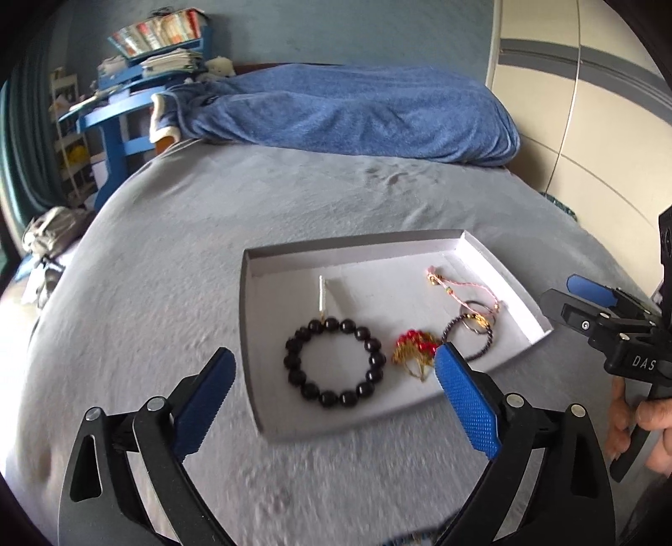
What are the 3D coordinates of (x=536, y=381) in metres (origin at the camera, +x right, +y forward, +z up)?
(0.206, 0.191, -0.107)

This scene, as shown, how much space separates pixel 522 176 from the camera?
124.6 centimetres

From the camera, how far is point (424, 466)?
14.2cm

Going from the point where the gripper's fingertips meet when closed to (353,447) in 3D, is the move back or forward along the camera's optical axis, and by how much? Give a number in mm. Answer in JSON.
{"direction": "forward", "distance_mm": 24}

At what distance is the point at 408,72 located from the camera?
856 millimetres

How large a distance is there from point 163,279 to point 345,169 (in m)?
0.476

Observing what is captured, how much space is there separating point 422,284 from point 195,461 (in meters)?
0.283

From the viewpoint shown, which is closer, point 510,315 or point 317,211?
point 510,315

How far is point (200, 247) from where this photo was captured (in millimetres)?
313

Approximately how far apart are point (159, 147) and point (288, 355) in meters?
0.888

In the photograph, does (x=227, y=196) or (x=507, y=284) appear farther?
(x=227, y=196)

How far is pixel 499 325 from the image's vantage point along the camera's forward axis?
0.806ft

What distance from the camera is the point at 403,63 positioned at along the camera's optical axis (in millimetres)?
1192

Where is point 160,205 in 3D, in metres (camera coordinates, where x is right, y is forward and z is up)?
(-0.327, 0.389, 0.134)

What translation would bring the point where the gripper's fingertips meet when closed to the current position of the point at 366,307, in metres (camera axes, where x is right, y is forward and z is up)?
(0.030, 0.127, 0.005)

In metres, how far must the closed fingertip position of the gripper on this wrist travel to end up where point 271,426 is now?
0.091

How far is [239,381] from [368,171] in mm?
542

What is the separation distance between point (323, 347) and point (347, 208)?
0.269 metres

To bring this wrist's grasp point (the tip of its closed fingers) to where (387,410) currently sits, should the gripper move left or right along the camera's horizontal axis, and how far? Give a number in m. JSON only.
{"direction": "right", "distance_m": 0.039}

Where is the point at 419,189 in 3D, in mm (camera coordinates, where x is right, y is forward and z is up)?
(183, 526, 195)

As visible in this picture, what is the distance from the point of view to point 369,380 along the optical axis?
187mm

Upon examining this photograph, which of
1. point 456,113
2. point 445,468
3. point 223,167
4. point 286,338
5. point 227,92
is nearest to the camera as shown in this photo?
point 445,468

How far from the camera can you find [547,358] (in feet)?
0.693

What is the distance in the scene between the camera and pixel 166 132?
606mm

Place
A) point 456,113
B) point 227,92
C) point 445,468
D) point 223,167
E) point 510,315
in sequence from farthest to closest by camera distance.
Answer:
point 227,92
point 456,113
point 223,167
point 510,315
point 445,468
